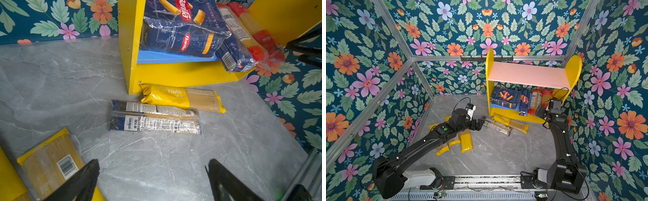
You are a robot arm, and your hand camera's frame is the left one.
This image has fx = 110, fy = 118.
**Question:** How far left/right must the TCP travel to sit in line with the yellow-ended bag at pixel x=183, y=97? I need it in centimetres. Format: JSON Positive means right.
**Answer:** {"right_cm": 9.7}

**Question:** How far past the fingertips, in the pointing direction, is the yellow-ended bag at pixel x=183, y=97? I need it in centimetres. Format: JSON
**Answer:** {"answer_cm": 27.1}

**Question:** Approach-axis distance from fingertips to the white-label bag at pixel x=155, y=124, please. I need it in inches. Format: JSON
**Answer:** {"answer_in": 7.5}

